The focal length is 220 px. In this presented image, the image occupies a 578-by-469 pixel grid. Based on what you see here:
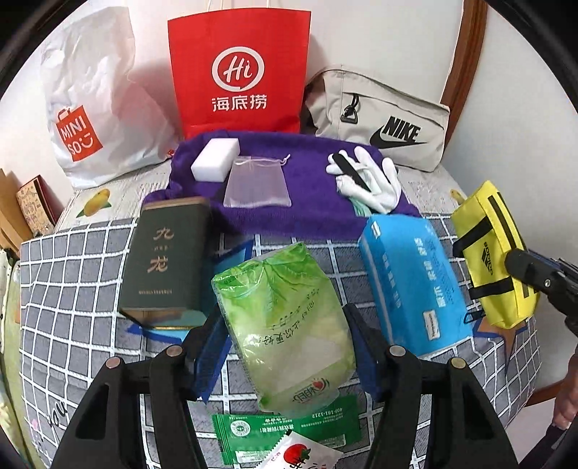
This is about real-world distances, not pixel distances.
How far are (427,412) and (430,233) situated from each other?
0.202 m

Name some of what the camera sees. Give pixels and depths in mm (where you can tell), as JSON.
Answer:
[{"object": "checked bedspread", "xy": [72, 289]}, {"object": "dark green tin", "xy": [166, 260], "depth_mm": 167}, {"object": "purple towel", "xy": [311, 180], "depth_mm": 329}]

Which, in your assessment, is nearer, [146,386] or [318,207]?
[146,386]

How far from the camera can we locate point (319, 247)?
26.2 cm

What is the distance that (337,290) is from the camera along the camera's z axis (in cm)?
23.4

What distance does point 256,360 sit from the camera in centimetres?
9.0

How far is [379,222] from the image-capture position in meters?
0.220

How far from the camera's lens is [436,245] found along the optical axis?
8.10 inches

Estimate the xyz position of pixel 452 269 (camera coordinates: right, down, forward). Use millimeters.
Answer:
(181, 20, 190)

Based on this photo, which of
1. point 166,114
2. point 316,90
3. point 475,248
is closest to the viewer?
point 475,248

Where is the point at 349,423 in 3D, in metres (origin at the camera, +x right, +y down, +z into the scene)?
(0.057, 0.154, 0.148)

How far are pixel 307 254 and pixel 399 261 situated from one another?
12.6 cm

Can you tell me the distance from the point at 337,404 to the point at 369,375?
121 mm

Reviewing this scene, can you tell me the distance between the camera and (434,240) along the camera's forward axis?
21.1cm

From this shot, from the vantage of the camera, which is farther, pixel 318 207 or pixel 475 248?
pixel 318 207

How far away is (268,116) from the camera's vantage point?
34.7 centimetres

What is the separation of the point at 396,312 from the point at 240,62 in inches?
15.92

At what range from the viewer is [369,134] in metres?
0.357
